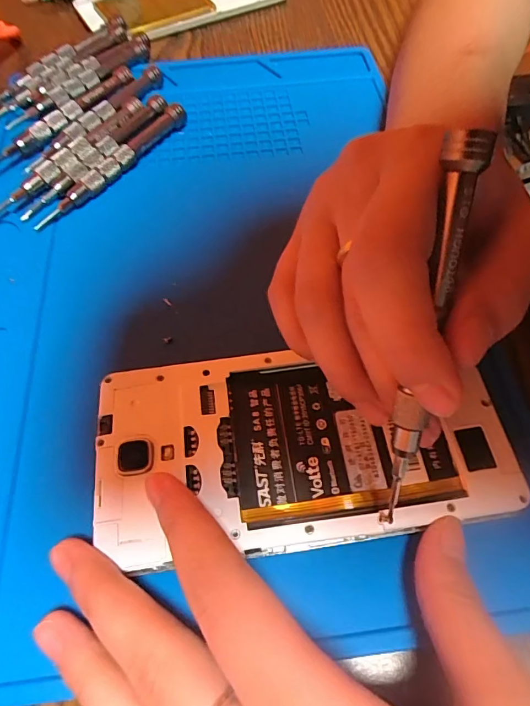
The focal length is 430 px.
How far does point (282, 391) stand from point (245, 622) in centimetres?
8.1

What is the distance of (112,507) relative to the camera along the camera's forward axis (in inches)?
5.43

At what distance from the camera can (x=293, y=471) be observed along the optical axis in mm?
147

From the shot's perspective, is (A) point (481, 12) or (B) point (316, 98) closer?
(A) point (481, 12)

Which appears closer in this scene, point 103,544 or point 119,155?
point 103,544

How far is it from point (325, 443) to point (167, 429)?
56mm

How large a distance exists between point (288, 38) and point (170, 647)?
0.351 m

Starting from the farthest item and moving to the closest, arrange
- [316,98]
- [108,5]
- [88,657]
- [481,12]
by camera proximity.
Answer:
[108,5] → [316,98] → [481,12] → [88,657]

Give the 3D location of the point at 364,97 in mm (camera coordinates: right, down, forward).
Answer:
(59, -150, 253)

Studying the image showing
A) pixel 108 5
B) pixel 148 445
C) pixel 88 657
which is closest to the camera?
pixel 88 657

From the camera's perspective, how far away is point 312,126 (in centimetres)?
24.7

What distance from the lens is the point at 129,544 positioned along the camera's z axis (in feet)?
0.435

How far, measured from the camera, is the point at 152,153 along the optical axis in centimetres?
23.6

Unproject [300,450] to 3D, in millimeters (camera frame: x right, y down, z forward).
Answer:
(12, 34, 151)

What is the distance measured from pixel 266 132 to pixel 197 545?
0.720ft

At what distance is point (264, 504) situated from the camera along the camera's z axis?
14.3 cm

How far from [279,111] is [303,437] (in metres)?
0.199

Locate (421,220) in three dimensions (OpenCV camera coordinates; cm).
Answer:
(3.6, -3.1, 10.0)

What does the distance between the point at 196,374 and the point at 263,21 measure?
0.942 ft

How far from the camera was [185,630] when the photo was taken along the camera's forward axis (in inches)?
4.41

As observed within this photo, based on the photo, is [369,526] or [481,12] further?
[481,12]

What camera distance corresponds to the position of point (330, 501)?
0.460 ft

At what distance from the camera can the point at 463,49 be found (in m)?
0.193
